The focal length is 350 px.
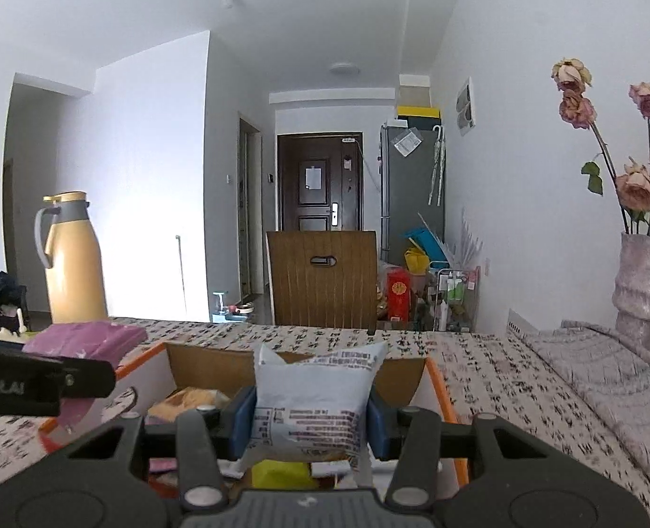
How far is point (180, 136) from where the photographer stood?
266.3 centimetres

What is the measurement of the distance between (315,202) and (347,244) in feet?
11.959

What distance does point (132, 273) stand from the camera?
9.396ft

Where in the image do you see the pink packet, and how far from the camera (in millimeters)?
(86,341), 152 millimeters

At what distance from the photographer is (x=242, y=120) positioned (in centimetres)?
356.4

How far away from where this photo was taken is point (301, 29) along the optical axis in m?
2.669

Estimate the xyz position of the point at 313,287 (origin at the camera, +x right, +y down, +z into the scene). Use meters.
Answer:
(-0.039, 0.083, 1.221)

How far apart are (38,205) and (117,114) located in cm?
143.6

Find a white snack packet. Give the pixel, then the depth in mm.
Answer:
(315,409), 111 mm

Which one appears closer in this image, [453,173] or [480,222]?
[480,222]

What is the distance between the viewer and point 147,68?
260.0cm

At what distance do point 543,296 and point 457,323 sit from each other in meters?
0.943

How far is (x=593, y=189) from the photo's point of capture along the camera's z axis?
0.500 metres

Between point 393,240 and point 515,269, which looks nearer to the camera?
point 515,269

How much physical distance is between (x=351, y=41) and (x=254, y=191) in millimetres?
2071

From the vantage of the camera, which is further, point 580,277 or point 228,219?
point 228,219

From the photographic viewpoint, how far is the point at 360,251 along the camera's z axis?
126.5 centimetres

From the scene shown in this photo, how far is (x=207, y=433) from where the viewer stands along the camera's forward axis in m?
0.074

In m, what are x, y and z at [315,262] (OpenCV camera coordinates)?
(-0.034, -0.006, 1.234)
